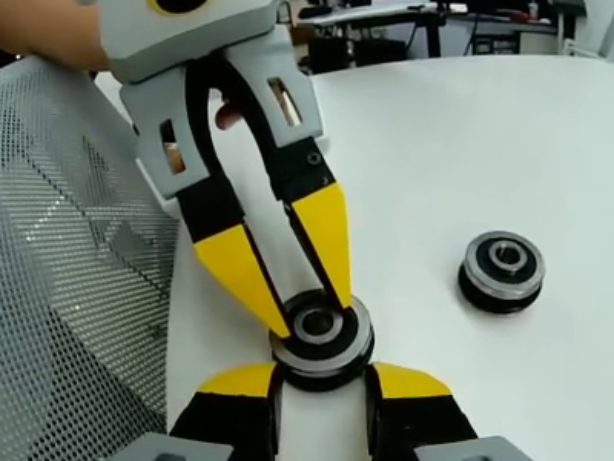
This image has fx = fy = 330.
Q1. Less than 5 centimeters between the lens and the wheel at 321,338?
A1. No.

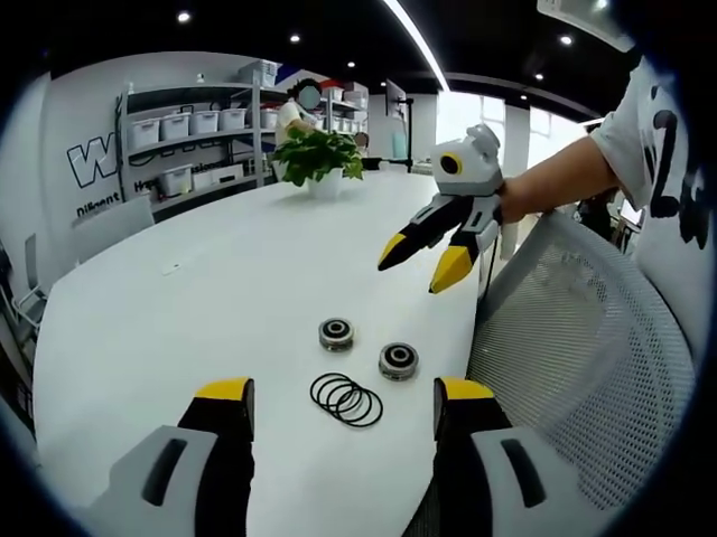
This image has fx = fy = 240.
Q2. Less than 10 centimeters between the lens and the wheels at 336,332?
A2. No.

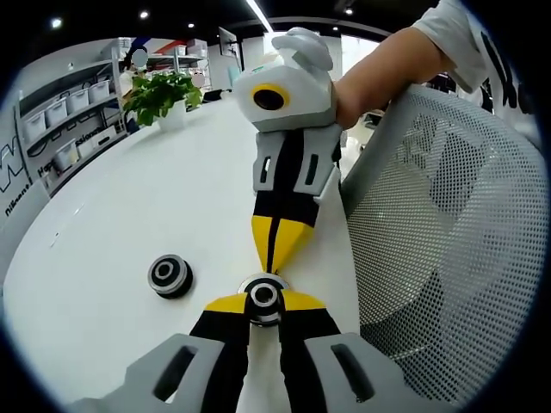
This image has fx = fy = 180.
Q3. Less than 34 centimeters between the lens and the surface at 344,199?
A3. Yes.

